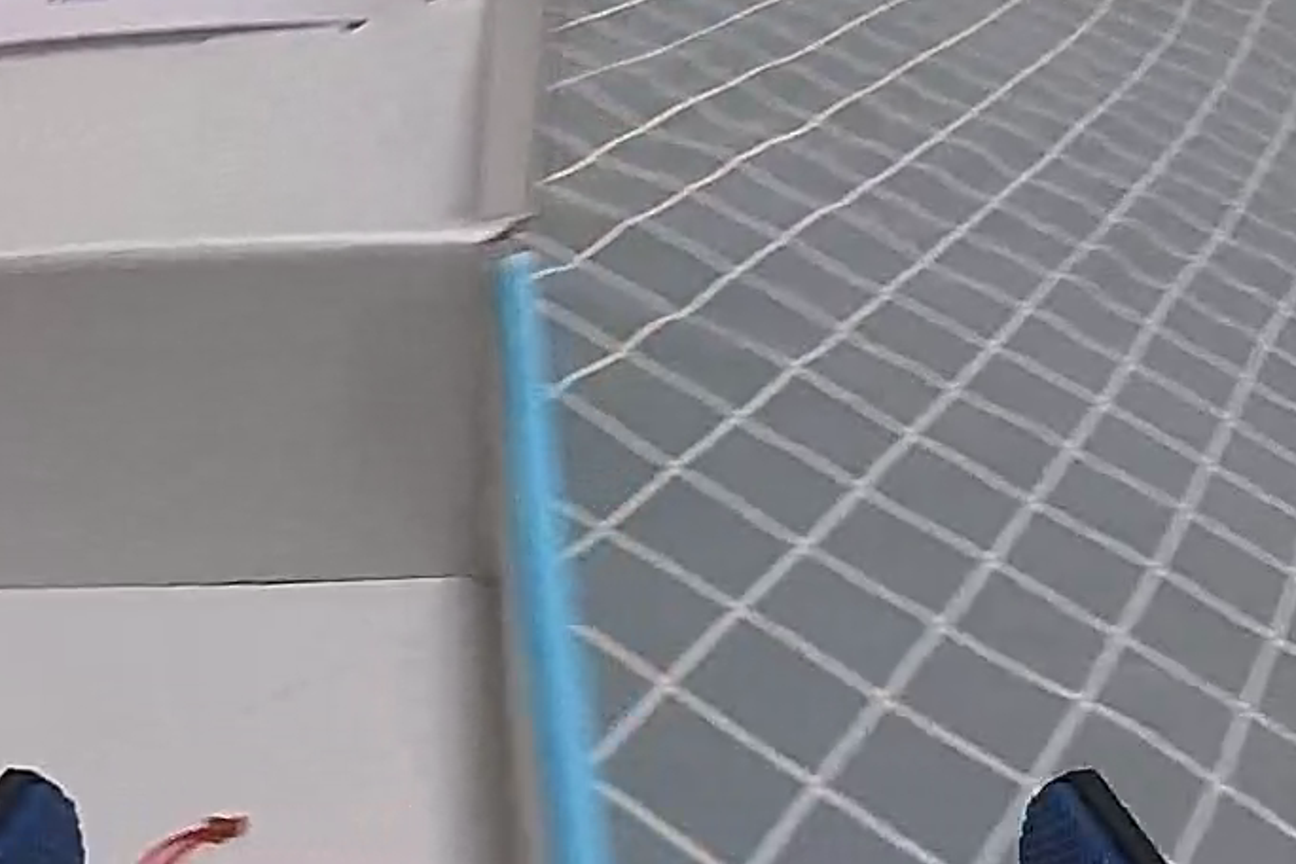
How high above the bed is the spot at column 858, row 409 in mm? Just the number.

0

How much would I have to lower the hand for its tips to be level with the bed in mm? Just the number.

153

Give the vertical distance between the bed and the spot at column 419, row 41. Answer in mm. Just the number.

64

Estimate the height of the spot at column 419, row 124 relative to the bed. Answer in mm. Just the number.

35

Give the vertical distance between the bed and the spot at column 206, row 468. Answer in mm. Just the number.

56

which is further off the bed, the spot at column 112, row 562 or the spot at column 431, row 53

spot at column 431, row 53

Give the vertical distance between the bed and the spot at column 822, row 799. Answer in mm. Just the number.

0

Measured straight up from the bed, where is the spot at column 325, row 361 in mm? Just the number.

91

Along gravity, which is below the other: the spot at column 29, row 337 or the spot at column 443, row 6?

spot at column 443, row 6

